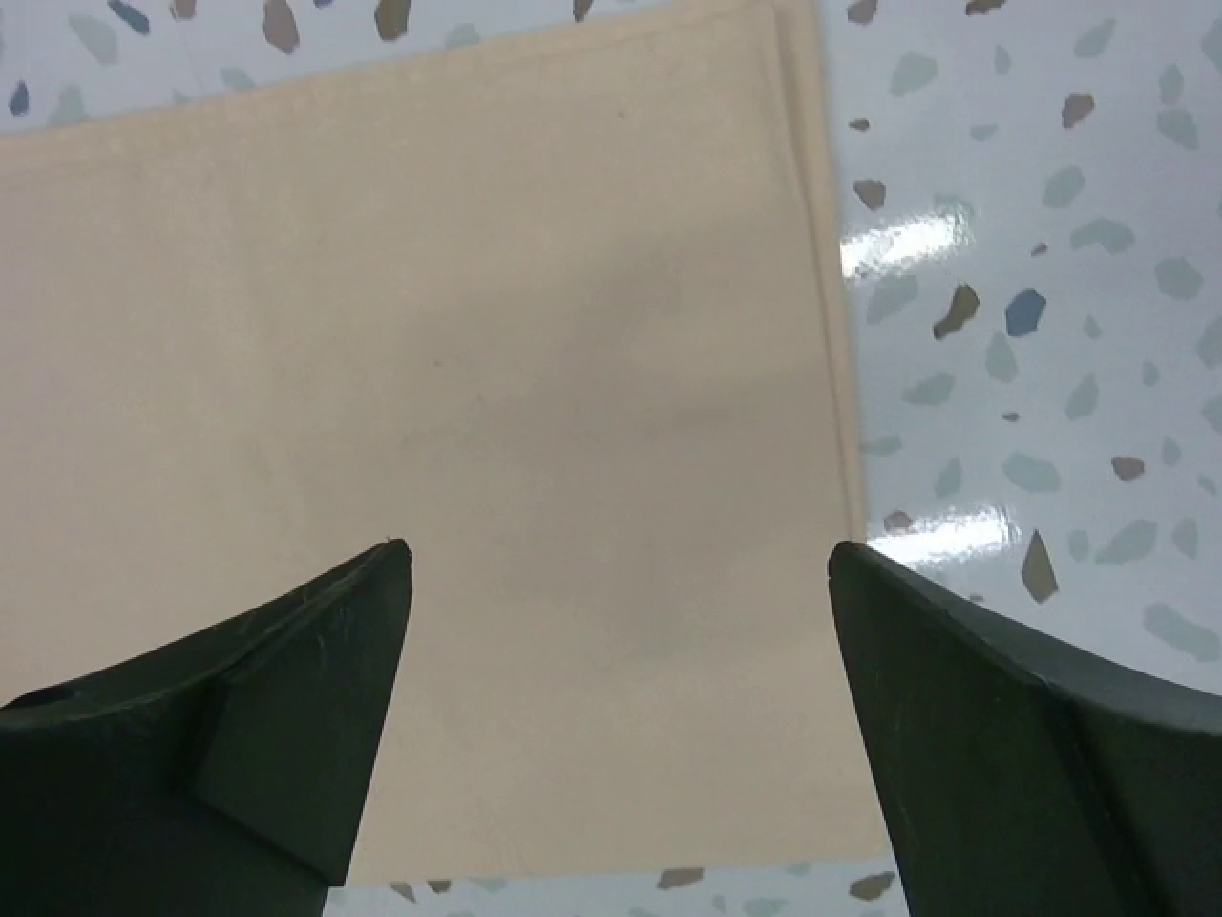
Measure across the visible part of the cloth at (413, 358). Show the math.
Real span ≈ 31.2 cm
Edges: (393, 63), (450, 875)
Apparent span = √((450 − 393)² + (875 − 63)²) = 814 px
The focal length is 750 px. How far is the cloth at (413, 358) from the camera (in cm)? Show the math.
Distance from the camera = focal length × real span / apparent span = 750 × 31.2 / 814 = 28.7 cm
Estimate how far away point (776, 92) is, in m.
0.241
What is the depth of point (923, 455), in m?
0.261
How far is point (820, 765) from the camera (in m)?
0.289
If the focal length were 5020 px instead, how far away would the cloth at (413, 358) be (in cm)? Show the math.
Distance from the camera = focal length × real span / apparent span = 5020 × 31.2 / 814 = 192.4 cm
